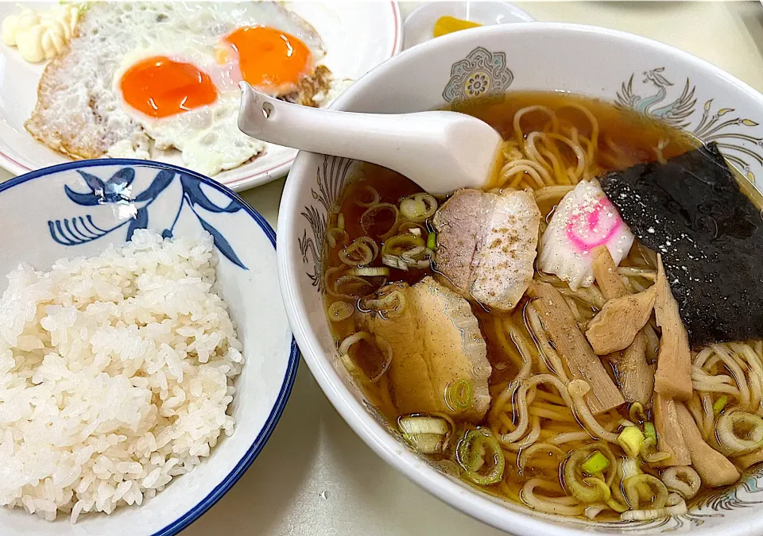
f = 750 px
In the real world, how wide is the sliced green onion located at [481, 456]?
about 1.7 centimeters
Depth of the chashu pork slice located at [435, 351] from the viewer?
about 29.0 centimeters
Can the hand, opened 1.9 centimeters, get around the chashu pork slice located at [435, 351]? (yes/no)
no
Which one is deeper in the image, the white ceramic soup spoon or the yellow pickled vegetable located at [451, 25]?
the yellow pickled vegetable
